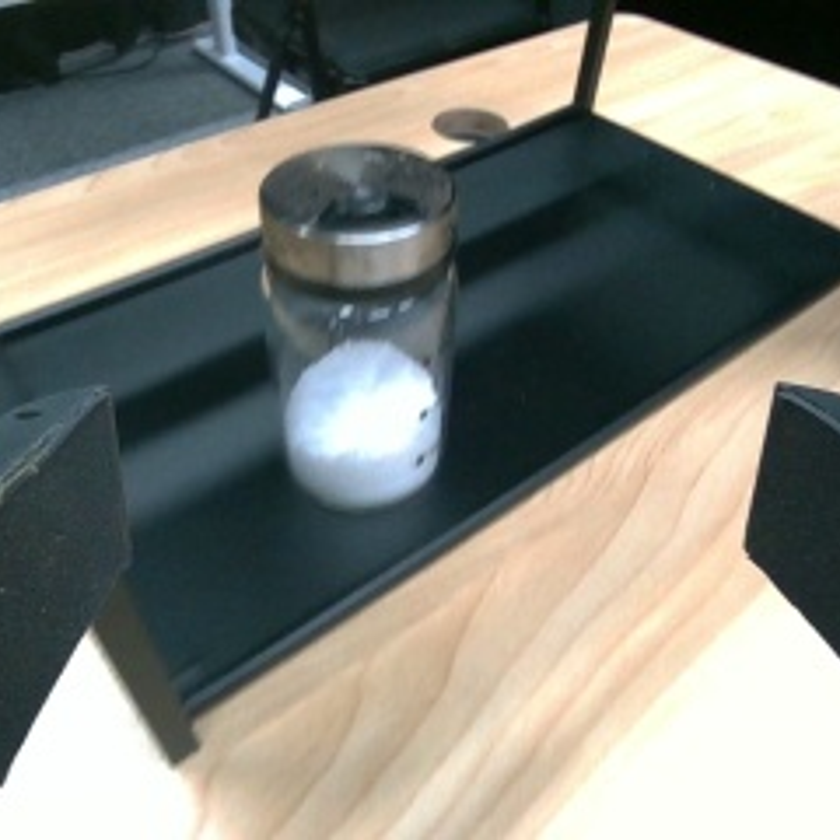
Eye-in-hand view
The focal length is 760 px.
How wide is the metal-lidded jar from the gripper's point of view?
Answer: The metal-lidded jar: about 5.5 cm.
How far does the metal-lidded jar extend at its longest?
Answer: It comes to about 11.7 cm.
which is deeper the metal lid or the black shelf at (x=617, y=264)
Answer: Probably the black shelf.
